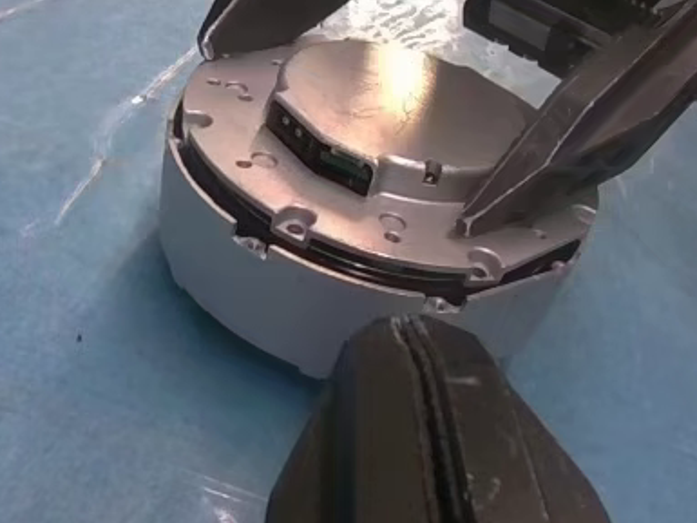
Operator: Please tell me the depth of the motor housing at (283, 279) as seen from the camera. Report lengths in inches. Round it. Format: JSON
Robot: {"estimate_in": 5}
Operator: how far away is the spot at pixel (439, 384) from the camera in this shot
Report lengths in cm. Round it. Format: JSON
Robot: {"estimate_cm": 7}
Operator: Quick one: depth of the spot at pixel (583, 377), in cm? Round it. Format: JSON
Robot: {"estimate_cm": 18}
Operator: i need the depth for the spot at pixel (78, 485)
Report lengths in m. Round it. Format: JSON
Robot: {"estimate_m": 0.12}
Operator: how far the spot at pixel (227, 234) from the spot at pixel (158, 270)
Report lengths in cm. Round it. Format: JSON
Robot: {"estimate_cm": 4}
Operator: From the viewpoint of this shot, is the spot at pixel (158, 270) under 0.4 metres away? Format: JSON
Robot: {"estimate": true}
